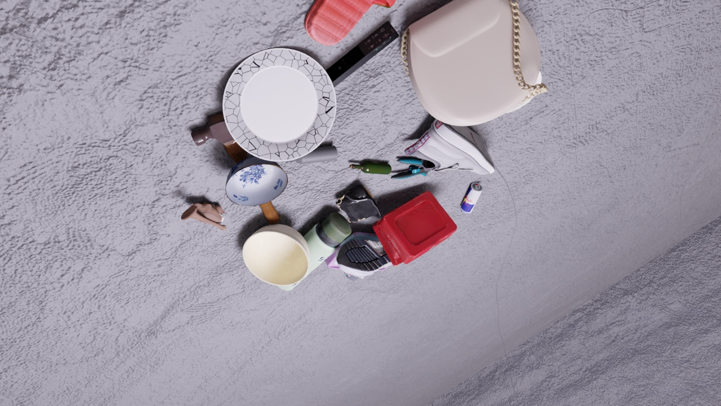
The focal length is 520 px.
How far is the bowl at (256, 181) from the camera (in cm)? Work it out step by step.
Edge pixels: (226, 182), (287, 182)
True size across the line of sight ≈ 11.2 cm
Size in pixels = 287 − 226 = 61 px
Distance = focal length × true size / size in pixels = 520 × 11.2 / 61 = 95.5 cm
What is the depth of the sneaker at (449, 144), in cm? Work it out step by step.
Edge pixels: (404, 149), (495, 170)
True size across the line of sight ≈ 20.8 cm
Size in pixels = √((495 − 404)² + (170 − 149)²) = 93 px
Distance = focal length × true size / size in pixels = 520 × 20.8 / 93 = 116.3 cm
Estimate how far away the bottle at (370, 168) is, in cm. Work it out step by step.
Edge pixels: (349, 166), (391, 168)
True size across the line of sight ≈ 9.2 cm
Size in pixels = √((391 − 349)² + (168 − 166)²) = 42 px
Distance = focal length × true size / size in pixels = 520 × 9.2 / 42 = 113.9 cm
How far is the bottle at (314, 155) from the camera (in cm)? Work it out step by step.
Edge pixels: (296, 159), (337, 153)
True size across the line of sight ≈ 8.2 cm
Size in pixels = √((337 − 296)² + (159 − 153)²) = 41 px
Distance = focal length × true size / size in pixels = 520 × 8.2 / 41 = 104.0 cm
